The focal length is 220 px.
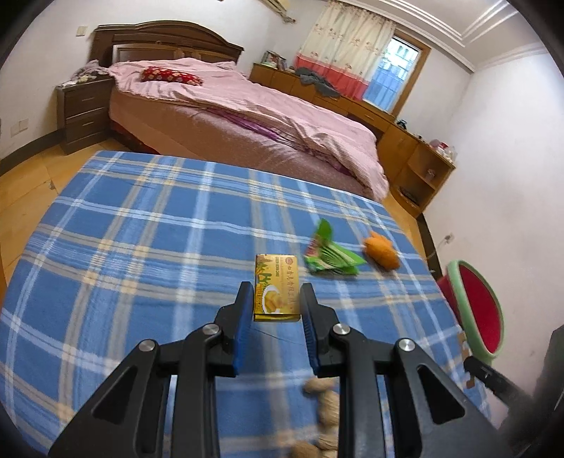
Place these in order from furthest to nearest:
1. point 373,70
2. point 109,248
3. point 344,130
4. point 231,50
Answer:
point 373,70, point 231,50, point 344,130, point 109,248

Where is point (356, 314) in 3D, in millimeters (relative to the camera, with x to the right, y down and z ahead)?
(77, 82, 197)

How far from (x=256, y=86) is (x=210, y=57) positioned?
2.499ft

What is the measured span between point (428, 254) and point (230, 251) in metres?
1.996

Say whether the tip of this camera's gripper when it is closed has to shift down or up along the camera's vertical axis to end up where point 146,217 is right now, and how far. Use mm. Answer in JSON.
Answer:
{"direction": "up", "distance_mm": 50}

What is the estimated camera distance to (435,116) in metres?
2.275

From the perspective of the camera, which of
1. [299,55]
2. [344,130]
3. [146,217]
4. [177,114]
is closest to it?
[146,217]

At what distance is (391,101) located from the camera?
266.9 centimetres

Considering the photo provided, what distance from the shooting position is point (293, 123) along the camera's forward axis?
819 mm

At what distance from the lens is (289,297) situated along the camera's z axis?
0.393 feet

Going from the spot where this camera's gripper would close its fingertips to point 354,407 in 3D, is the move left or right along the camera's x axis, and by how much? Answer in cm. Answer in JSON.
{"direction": "right", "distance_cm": 2.0}

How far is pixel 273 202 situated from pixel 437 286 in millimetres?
308

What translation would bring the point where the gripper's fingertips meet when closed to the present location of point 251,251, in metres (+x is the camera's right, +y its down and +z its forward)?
(-0.028, -0.017, 0.083)

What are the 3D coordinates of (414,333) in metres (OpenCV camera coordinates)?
(0.158, 0.119, 0.199)

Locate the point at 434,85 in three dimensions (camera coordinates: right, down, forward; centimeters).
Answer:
(234.0, -223.0, 204.5)

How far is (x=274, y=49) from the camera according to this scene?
2711 mm

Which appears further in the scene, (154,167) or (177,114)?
(177,114)

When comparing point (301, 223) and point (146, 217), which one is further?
point (301, 223)

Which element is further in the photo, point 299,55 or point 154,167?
point 299,55

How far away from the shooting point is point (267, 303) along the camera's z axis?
0.380 feet

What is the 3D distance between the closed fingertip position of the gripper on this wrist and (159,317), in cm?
9.1

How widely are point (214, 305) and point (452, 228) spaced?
6.531ft

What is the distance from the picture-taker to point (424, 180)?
6.792ft

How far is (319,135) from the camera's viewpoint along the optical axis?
0.782 metres

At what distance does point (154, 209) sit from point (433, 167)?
9.383 ft

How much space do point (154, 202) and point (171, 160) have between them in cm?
10.4

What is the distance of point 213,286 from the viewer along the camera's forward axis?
16.9cm
